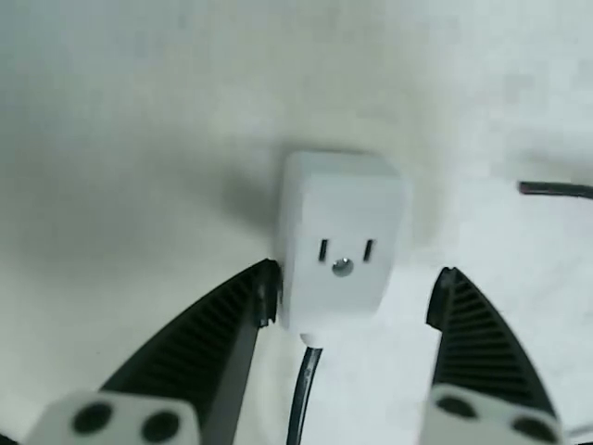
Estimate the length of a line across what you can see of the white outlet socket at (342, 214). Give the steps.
Actual span: about 5.2 cm
Opposite edges: (335, 329), (346, 153)
Apparent span = sqrt((346 - 335)^2 + (329 - 153)^2) = 176 px
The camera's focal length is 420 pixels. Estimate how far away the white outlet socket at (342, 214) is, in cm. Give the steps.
Distance from the camera = focal length * actual span / apparent span = 420 * 5.2 / 176 = 12.4 cm
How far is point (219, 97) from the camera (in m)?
0.116
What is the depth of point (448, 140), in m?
0.118
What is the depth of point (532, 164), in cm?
12.0
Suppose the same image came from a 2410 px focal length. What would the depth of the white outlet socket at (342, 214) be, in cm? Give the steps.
Distance from the camera = focal length * actual span / apparent span = 2410 * 5.2 / 176 = 71.2 cm
